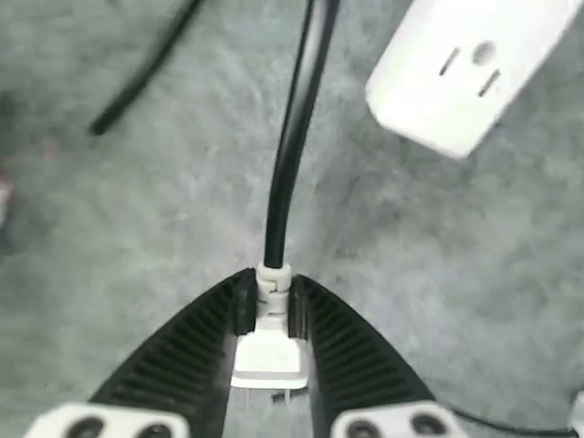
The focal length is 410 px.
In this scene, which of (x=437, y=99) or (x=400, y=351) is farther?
(x=400, y=351)

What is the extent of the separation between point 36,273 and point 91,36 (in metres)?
0.090

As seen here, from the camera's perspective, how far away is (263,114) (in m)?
0.124

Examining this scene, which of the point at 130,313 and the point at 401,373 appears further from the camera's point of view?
the point at 130,313

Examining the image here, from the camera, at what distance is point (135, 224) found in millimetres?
143

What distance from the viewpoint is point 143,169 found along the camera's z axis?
0.133 metres

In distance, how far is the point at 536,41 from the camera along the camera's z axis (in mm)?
94

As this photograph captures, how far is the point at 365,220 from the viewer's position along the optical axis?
0.462 ft

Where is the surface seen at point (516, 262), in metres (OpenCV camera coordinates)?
(0.077, 0.015, 0.148)

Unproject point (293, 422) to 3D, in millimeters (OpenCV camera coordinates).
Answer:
(-3, 94, 193)

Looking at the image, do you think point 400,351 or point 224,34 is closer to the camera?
point 224,34

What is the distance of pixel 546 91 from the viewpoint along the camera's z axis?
0.120 m

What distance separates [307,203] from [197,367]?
0.216ft

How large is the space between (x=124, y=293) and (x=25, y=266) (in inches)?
1.44

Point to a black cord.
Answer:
[295,137]

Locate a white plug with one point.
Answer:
(267,357)

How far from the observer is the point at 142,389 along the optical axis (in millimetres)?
82

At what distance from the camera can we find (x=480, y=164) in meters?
0.131

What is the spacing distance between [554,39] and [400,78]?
35mm
